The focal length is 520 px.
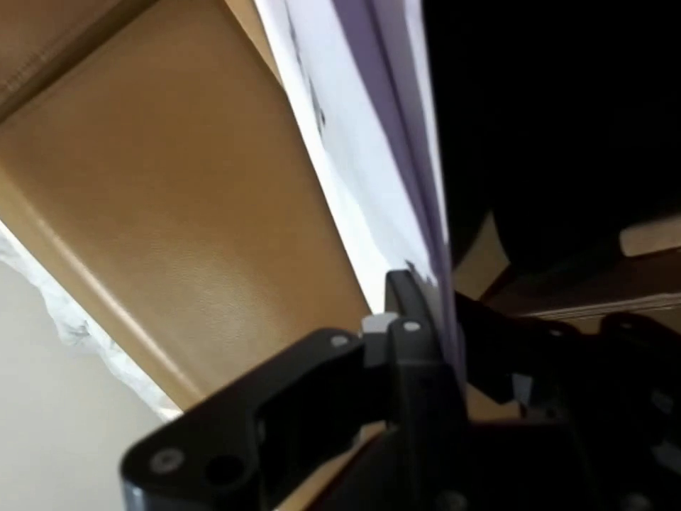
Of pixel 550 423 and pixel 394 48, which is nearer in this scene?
pixel 550 423

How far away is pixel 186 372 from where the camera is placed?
1.215ft

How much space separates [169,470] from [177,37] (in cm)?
35.3

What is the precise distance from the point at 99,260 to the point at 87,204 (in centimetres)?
4.0

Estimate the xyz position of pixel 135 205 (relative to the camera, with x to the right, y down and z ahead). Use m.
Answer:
(-0.145, -0.035, 0.364)

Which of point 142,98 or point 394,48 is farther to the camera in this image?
point 142,98

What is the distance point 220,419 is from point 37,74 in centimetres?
36.0

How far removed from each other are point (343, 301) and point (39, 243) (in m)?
0.23

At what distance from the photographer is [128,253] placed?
1.196 ft

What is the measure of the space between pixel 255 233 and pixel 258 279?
0.109ft

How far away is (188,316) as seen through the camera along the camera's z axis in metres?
0.37

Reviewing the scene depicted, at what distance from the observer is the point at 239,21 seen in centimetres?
37.3

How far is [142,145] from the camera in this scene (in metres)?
0.36

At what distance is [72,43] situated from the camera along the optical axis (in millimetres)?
360

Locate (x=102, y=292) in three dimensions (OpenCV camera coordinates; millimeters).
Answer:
(-173, 27, 374)

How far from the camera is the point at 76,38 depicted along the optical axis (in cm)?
36.0

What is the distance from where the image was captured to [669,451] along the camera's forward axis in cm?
10.5

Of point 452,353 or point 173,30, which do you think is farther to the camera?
point 173,30

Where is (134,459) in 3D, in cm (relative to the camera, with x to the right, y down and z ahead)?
(-3.3, 3.3, 8.3)

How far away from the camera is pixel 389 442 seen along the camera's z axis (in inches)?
3.63

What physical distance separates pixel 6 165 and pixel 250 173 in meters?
0.17

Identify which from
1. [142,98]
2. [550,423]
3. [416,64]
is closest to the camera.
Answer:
[550,423]

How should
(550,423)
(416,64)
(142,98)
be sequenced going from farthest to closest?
1. (142,98)
2. (416,64)
3. (550,423)
